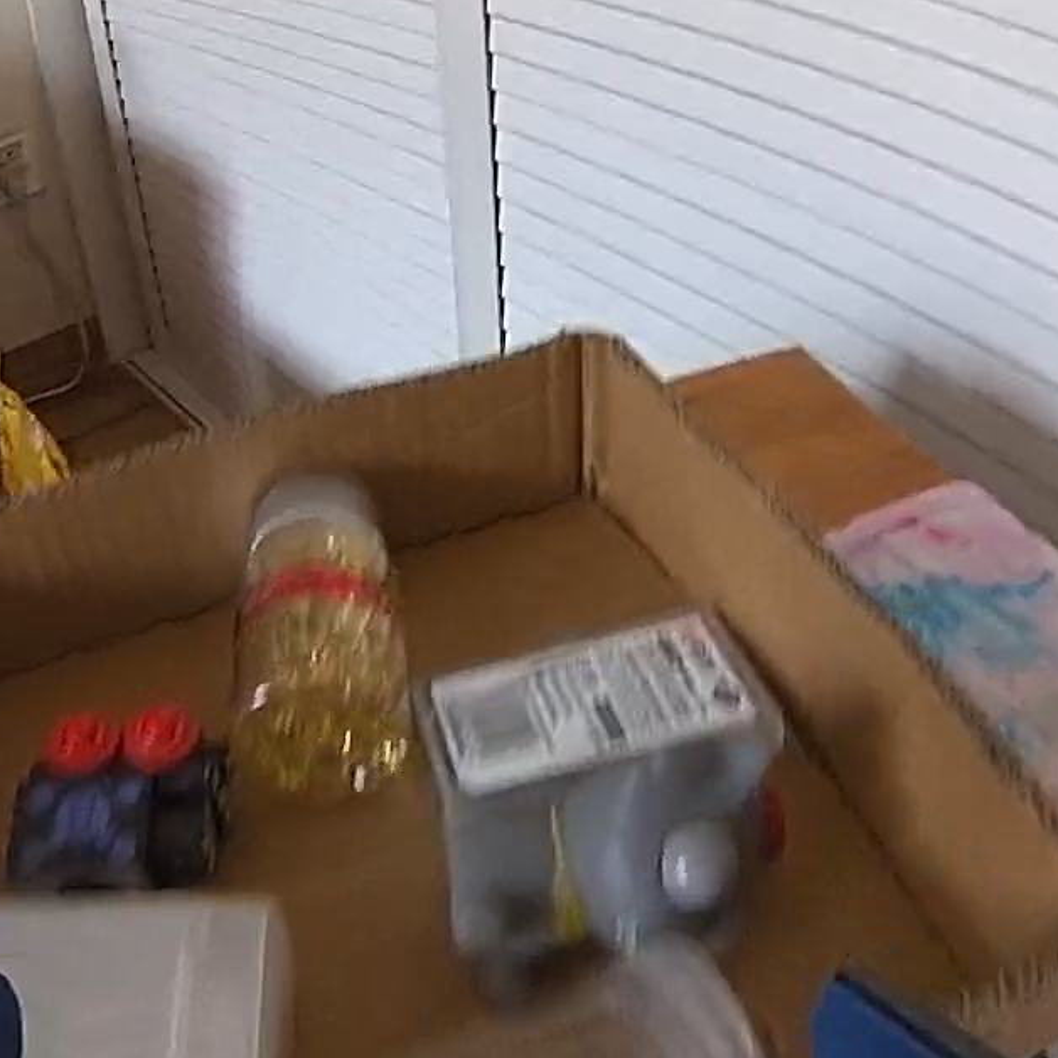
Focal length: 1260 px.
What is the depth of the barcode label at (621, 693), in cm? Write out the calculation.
Real span ≈ 7.8 cm
Endpoints: (444, 741), (731, 664)
Apparent span = √((731 - 444)² + (741 - 664)²) = 297 px
Distance = focal length · real span / apparent span = 1260 · 7.8 / 297 = 33.1 cm
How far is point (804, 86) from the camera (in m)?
0.511
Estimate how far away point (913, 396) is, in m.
0.553
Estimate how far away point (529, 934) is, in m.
0.254
